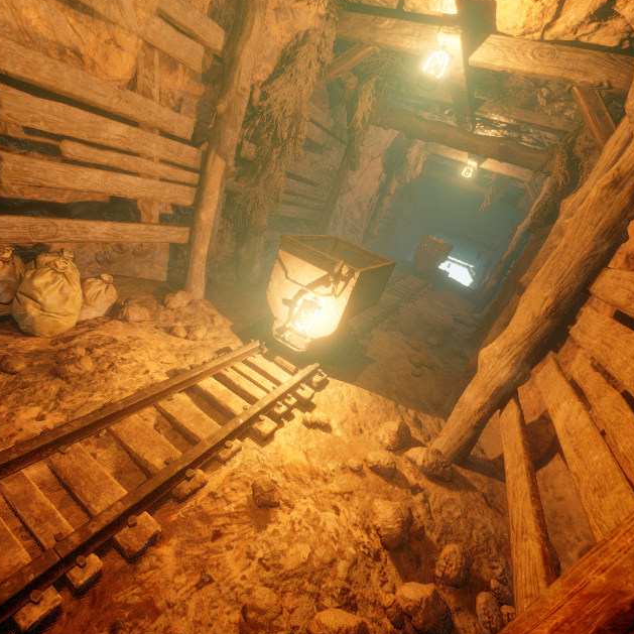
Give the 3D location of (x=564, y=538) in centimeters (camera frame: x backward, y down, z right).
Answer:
(-270, 184, 205)

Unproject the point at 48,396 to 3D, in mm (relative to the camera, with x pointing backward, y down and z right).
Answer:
(-2440, 605, -2043)

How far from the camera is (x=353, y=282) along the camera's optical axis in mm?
3353

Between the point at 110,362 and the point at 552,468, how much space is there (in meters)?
4.24

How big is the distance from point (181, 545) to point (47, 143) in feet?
12.3

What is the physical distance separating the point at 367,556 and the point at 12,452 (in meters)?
2.37

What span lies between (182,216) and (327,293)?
2914 millimetres

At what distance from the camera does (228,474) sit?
8.05ft

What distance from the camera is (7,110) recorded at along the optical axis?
2.52 meters

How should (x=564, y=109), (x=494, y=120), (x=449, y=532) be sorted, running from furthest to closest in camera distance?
(x=494, y=120) → (x=564, y=109) → (x=449, y=532)

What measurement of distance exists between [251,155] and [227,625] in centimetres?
529

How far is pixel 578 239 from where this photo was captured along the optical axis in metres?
2.66

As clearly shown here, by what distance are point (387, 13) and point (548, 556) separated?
611cm

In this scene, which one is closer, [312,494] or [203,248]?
[312,494]

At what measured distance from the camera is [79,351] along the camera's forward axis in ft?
9.54

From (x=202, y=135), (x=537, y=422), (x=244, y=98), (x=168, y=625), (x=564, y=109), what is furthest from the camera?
(x=564, y=109)

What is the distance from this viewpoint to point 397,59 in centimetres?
569

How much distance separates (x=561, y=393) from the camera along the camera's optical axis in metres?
2.20

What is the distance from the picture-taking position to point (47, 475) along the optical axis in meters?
2.01

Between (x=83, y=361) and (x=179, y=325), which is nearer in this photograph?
(x=83, y=361)

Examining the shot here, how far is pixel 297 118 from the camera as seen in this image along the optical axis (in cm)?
493

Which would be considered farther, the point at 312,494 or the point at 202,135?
the point at 202,135

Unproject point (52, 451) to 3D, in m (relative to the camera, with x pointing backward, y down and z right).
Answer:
(-2.09, 0.87, -1.72)
